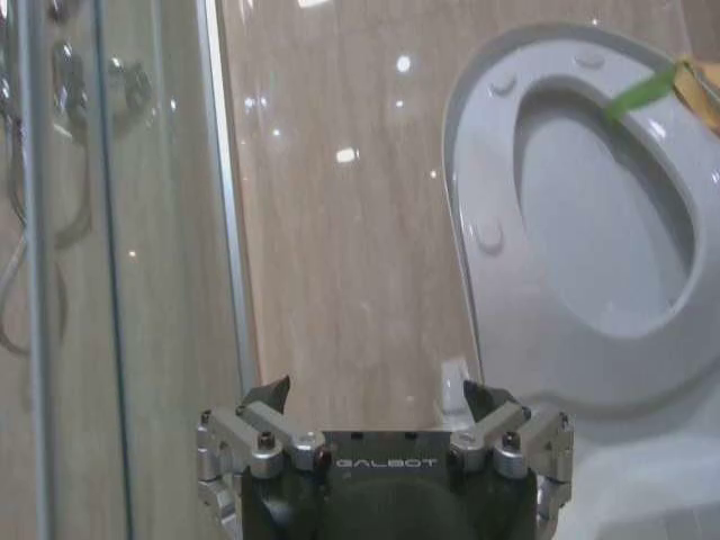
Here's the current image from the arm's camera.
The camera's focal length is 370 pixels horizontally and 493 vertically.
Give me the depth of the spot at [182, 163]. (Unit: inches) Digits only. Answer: 32.5
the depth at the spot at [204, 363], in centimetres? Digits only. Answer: 75.1
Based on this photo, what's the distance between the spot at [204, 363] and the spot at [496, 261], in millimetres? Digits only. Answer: 592
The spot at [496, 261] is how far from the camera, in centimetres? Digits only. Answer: 44.5
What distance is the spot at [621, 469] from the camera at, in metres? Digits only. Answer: 0.431
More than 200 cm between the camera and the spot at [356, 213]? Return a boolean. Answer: False
